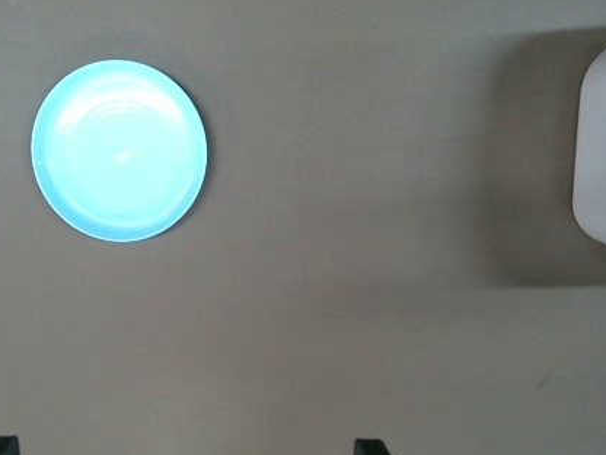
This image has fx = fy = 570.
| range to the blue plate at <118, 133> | 59 centimetres. |
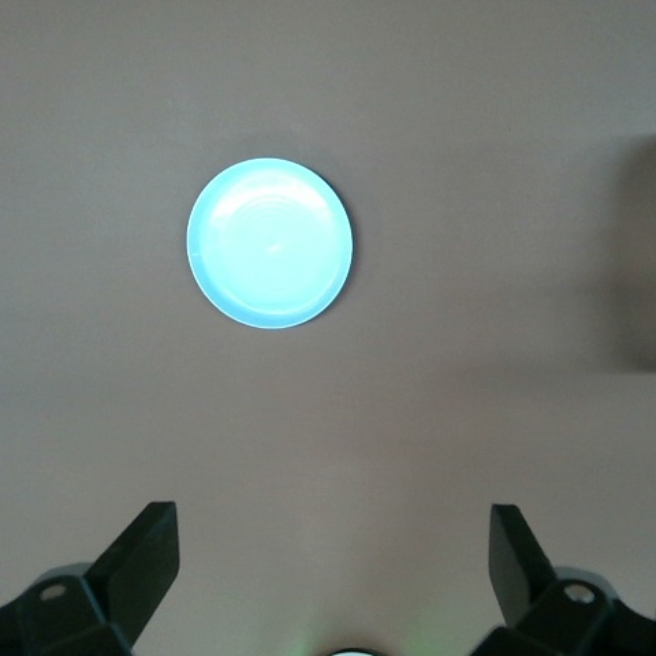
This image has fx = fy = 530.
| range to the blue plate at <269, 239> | 59 centimetres. |
